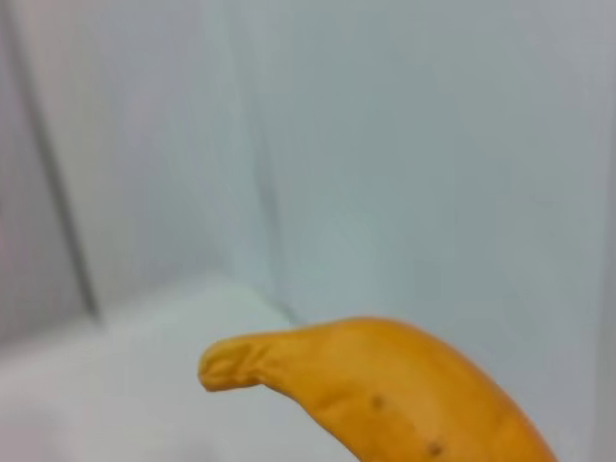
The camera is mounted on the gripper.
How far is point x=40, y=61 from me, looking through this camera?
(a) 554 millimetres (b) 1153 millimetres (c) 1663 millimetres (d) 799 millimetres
b

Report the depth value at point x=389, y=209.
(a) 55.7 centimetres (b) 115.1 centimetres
a

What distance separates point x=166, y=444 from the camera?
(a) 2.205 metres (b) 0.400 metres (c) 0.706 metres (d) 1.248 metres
c

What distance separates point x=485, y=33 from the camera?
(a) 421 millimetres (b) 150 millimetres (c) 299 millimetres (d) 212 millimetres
a

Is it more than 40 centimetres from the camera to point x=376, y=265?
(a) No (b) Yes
b

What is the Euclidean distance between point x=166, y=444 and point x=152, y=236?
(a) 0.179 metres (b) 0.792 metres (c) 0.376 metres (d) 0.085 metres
c

